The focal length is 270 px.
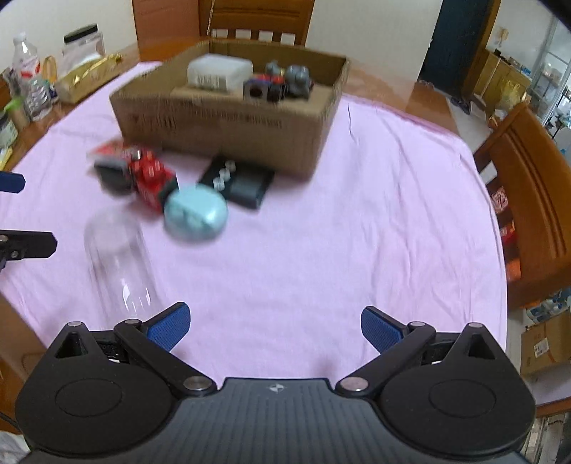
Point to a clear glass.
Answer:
[118, 261]

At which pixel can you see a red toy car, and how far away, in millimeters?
[150,177], 201 millimeters

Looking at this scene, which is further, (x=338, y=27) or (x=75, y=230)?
(x=338, y=27)

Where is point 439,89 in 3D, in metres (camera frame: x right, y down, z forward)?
(2.067, -1.994, 2.488)

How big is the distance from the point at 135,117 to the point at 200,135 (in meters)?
0.088

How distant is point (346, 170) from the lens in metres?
0.281

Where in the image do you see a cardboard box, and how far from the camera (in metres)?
(228, 125), 0.231 metres

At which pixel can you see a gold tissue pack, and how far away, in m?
(86,77), 0.350 m

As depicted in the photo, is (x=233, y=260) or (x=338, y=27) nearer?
(x=233, y=260)

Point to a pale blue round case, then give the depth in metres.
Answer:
[196,212], 0.213 metres

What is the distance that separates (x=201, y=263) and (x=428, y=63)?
3.911 meters

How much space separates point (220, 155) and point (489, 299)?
1.064 ft

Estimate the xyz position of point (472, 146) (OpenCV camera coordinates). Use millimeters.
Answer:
(1776, -898, 1812)

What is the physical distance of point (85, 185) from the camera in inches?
9.84

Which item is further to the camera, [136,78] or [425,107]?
[425,107]

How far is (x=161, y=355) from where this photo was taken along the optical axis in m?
0.067

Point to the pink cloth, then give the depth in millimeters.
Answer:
(357, 214), 249 millimeters

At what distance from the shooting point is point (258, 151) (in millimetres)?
248

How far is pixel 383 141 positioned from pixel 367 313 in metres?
0.280

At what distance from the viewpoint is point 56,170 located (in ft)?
0.861

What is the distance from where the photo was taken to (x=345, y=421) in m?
0.044

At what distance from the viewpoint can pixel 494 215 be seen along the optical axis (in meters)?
0.266

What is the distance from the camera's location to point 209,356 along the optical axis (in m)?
0.174
